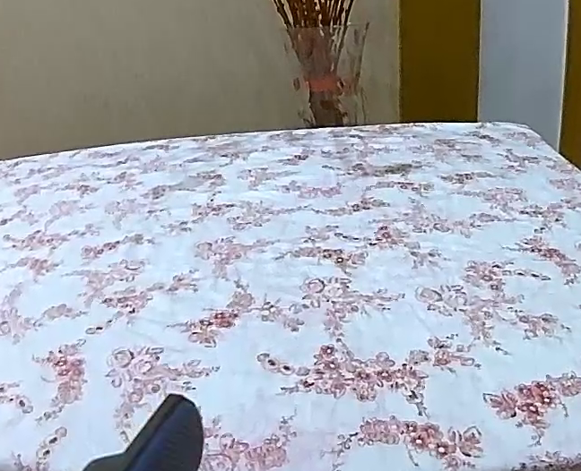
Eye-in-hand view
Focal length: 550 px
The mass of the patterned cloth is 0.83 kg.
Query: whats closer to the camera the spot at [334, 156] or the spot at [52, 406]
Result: The spot at [52, 406]
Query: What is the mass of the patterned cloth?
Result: The patterned cloth has a mass of 0.83 kg.
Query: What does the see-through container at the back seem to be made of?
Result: It seems to be made of clear glass or plastic.
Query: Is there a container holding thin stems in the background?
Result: Yes, there is.
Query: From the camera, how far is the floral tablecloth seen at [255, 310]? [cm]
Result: 35.0 cm
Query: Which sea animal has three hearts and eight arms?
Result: An octopus.
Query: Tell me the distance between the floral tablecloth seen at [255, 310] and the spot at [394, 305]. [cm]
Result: 8.8 cm
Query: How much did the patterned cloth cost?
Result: The photo can't show what the cloth cost, so I can't tell.
